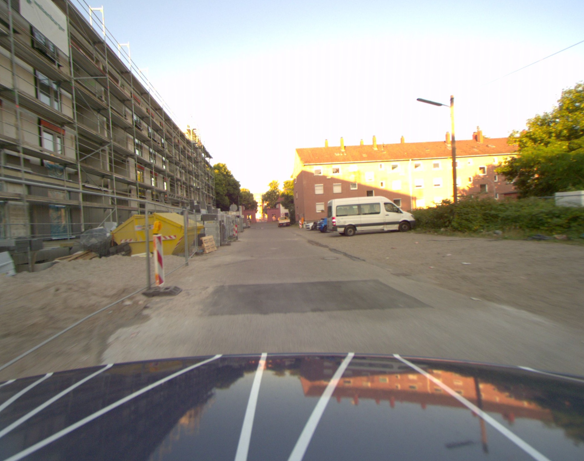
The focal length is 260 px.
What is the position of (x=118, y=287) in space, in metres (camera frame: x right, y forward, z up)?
(-4.59, 6.34, -1.51)

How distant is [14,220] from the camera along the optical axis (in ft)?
30.0

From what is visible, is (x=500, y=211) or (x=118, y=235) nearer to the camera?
(x=118, y=235)

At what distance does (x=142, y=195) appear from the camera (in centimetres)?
2063

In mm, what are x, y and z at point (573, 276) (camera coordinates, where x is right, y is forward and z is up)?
(5980, 6257, -974)

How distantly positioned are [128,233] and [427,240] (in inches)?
557

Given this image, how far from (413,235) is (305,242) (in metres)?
6.16

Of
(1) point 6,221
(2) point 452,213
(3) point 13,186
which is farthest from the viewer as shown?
(2) point 452,213

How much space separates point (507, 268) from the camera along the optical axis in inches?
281

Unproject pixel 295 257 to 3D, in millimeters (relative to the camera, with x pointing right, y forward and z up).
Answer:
(57, 10442, -1074)

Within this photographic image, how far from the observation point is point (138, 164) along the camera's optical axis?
20046 mm

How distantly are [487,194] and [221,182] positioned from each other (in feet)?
167

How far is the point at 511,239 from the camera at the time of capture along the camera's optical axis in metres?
11.6

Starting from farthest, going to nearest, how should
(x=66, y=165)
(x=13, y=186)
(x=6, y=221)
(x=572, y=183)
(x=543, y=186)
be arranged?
1. (x=543, y=186)
2. (x=572, y=183)
3. (x=66, y=165)
4. (x=13, y=186)
5. (x=6, y=221)

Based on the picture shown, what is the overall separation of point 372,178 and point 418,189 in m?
7.28

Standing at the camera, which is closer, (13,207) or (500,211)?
(13,207)

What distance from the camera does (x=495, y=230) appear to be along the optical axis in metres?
12.8

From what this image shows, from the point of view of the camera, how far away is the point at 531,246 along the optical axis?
32.5 feet

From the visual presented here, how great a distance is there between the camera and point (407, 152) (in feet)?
139

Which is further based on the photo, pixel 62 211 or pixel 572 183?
pixel 572 183

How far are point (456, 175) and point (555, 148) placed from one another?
22228mm

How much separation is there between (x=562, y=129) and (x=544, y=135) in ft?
5.00

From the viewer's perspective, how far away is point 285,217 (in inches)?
1918
